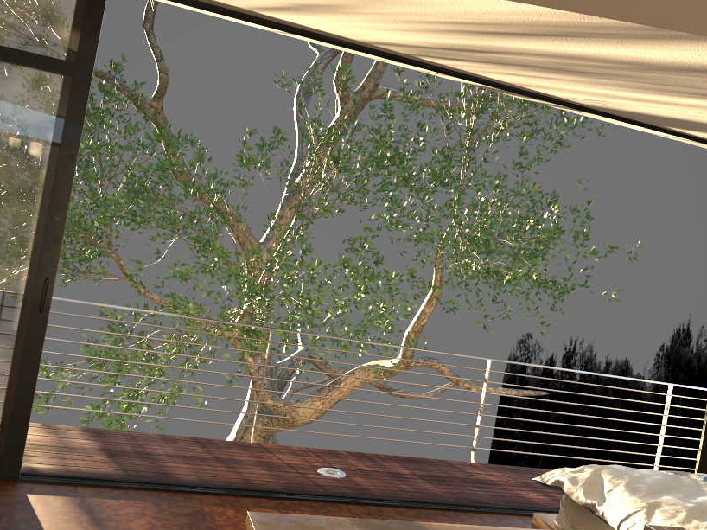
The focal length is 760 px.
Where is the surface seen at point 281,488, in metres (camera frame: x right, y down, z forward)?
(-0.40, 1.25, 4.31)

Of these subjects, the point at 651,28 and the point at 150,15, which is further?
the point at 150,15

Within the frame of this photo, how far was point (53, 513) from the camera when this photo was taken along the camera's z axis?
3.50 m

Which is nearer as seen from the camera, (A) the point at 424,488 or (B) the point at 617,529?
(B) the point at 617,529

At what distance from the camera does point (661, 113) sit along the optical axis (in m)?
3.91

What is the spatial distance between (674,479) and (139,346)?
588 cm

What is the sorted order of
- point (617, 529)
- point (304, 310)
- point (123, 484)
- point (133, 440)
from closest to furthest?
point (617, 529)
point (123, 484)
point (133, 440)
point (304, 310)

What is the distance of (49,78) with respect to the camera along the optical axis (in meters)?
3.70

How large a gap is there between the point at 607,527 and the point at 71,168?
9.87ft

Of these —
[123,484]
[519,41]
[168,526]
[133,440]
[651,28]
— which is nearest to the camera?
[651,28]

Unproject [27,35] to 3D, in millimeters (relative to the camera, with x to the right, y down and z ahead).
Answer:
(-1545, -1088, 3658)

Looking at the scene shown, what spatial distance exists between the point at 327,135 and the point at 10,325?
15.8 ft

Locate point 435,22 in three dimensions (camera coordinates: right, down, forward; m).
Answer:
(0.30, -0.88, 2.74)

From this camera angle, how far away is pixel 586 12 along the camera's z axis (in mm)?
2001

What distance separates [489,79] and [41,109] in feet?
7.76

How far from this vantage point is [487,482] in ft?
16.9

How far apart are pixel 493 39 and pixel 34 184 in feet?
7.51

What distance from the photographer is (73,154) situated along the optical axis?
375cm

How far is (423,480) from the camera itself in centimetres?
494

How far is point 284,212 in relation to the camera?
13376 mm

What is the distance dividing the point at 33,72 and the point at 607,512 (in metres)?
3.33

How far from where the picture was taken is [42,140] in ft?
12.2

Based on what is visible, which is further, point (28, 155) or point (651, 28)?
point (28, 155)
